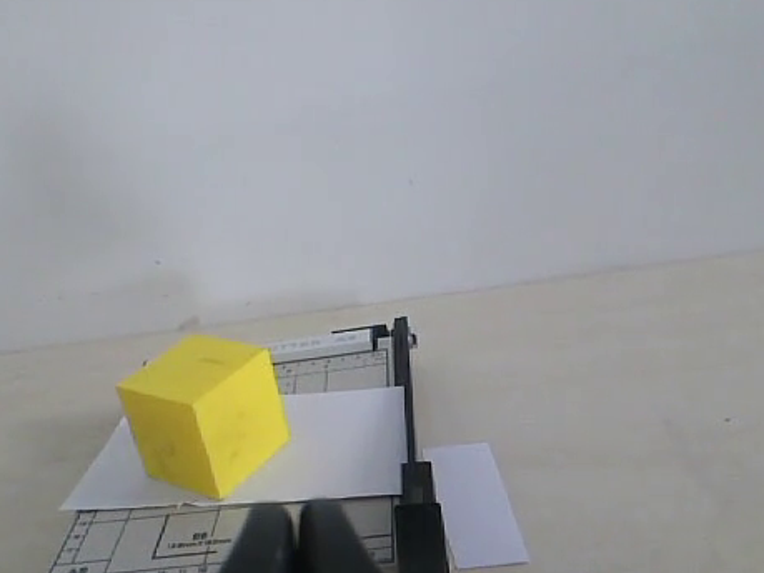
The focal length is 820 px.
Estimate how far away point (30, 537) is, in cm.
50.5
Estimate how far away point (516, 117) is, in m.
0.624
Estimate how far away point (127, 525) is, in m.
0.434
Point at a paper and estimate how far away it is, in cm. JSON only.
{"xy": [343, 450], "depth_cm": 45.4}
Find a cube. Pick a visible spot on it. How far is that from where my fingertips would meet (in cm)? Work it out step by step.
Where the fingertips would meet: at (295, 557), depth ≈ 12.0 cm
Cube: at (203, 407), depth ≈ 41.3 cm
Forward = object depth − fingertip depth = 41.3 − 12.0 = 29.3 cm
Right of the fingertips ≈ -4.7 cm
Down from the fingertips ≈ 0.2 cm
Straight-line distance = √(forward² + right² + down²) = √(29.3² + (-4.7)² + 0.2²) = 29.7 cm
